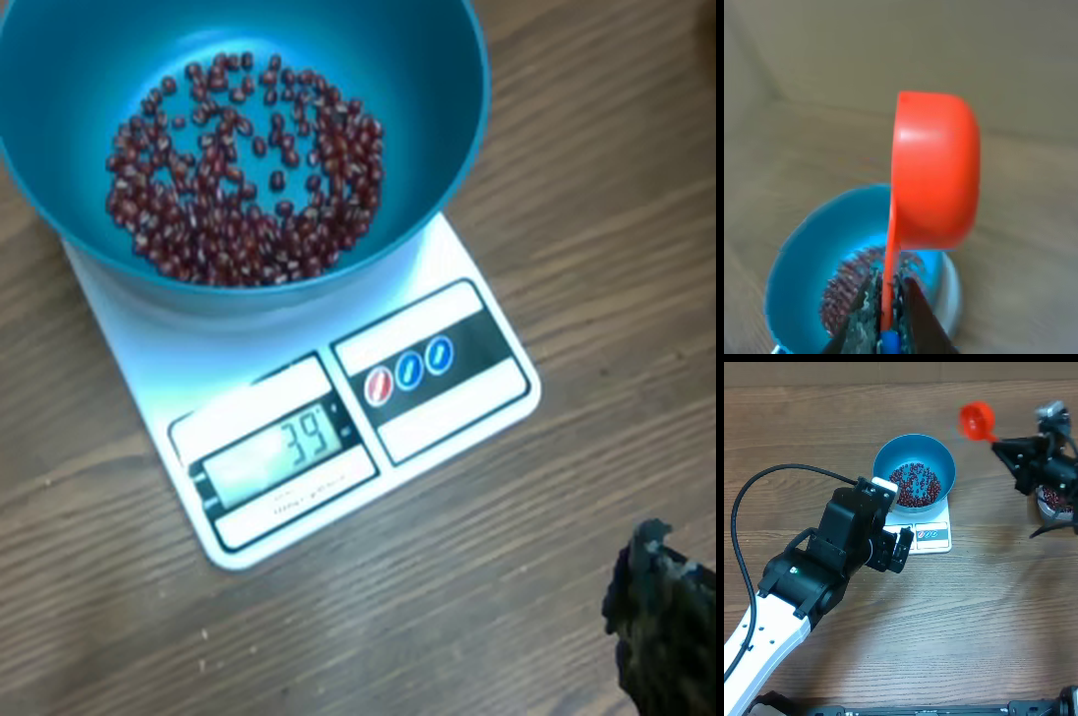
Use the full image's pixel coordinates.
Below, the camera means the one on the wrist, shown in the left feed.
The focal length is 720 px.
The gap between the jaw tips and the display at (282, 453) is about 18.7 cm.
